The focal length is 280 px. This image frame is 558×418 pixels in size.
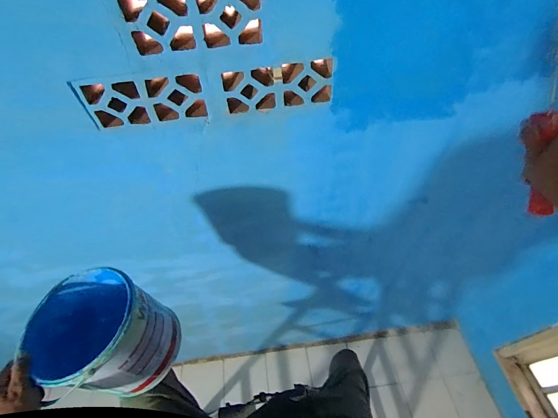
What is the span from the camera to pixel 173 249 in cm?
101.7

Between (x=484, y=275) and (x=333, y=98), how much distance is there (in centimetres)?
192.4

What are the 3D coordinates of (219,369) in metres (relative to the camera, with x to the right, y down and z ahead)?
(-0.460, 1.241, 2.195)

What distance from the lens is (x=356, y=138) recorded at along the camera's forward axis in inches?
27.84

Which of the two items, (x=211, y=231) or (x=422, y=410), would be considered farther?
(x=422, y=410)

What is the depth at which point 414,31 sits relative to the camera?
21.69 inches

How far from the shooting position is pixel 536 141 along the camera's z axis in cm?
38.5

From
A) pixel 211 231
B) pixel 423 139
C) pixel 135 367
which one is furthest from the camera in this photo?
pixel 211 231

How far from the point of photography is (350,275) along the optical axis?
139.7 centimetres

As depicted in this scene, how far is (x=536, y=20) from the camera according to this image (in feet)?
1.765

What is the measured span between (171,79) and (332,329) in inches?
78.29

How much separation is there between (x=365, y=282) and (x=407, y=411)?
125.6 centimetres

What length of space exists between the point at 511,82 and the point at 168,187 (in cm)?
86.6

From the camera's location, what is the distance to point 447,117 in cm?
71.2

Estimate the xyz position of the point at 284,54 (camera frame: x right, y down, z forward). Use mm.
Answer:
(10, -291, 535)

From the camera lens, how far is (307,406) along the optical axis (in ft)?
2.049

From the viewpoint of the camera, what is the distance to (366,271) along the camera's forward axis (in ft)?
4.500

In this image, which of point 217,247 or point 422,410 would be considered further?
point 422,410

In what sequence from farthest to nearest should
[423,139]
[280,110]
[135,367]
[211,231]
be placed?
[211,231], [423,139], [280,110], [135,367]

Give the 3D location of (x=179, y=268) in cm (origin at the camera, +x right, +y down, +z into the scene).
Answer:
(-38.9, 23.2, 111.5)

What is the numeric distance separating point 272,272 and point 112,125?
0.910 meters

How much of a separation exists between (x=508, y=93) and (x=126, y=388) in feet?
3.350

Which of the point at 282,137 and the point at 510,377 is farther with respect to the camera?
the point at 510,377
